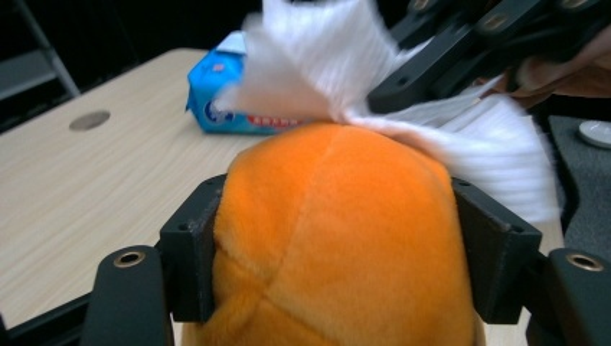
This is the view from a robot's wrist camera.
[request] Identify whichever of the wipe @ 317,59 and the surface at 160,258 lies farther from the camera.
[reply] wipe @ 317,59
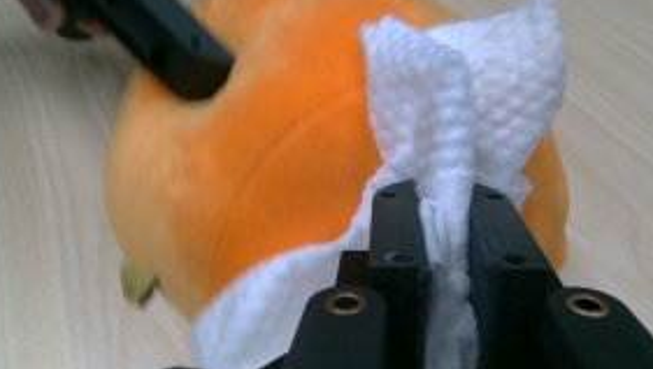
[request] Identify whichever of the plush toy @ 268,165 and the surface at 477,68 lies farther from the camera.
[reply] plush toy @ 268,165
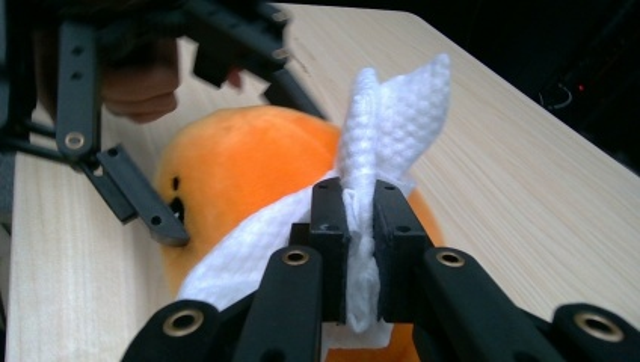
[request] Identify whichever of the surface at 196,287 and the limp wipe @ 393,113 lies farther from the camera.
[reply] limp wipe @ 393,113
